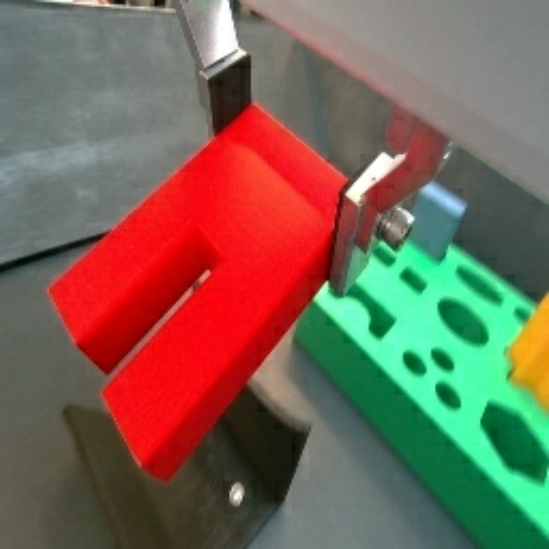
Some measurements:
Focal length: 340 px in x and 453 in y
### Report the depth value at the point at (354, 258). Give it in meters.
The depth is 0.123 m.

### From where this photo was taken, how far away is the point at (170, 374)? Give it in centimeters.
Roughly 10.5 cm from the viewpoint.

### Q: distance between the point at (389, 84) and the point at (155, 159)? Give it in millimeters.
About 400 mm apart.

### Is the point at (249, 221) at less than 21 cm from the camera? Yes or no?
yes

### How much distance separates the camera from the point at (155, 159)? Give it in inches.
I'd say 16.8 in.

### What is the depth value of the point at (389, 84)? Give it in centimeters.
It's 7.2 cm away.

